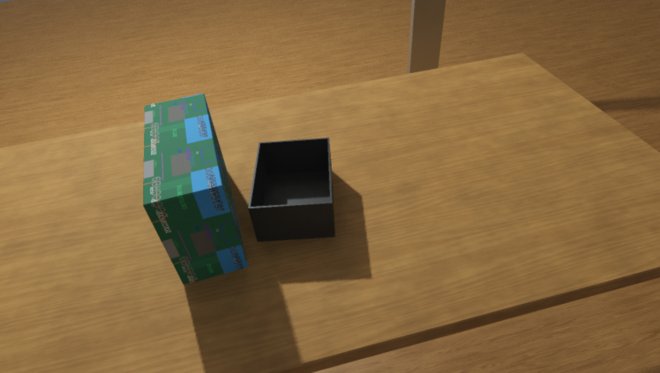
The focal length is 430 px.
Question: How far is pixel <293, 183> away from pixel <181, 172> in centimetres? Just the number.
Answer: 25.6

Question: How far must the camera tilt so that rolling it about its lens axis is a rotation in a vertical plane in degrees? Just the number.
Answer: 42

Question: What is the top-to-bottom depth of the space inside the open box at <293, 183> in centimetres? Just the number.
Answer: 7.4

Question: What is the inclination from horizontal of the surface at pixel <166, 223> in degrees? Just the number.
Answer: 90

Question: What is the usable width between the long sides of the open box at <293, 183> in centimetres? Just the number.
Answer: 12.0

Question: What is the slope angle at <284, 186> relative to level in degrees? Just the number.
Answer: 0

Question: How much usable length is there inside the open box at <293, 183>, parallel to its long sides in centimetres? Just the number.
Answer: 16.0

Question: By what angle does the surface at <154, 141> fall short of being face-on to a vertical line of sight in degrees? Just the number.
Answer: 0

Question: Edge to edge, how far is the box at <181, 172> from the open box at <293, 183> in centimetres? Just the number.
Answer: 2.2

